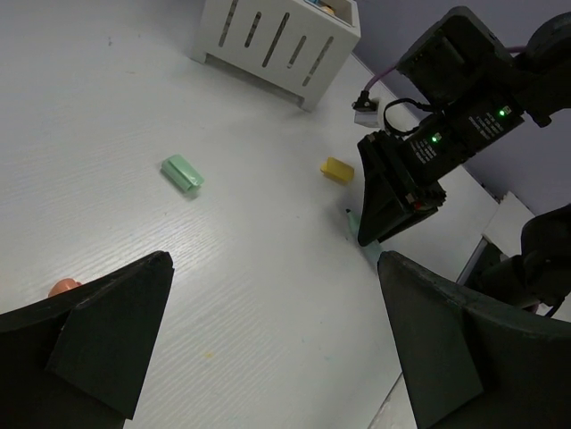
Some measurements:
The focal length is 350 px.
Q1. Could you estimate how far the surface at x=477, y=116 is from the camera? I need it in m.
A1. 0.314

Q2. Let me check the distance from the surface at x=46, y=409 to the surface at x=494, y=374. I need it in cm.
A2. 9.5

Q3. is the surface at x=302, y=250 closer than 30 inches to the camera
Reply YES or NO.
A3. YES

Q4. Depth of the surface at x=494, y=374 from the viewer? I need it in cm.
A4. 6.7

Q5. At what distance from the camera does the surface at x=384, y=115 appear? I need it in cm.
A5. 41.2

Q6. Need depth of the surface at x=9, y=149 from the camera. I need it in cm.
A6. 29.6

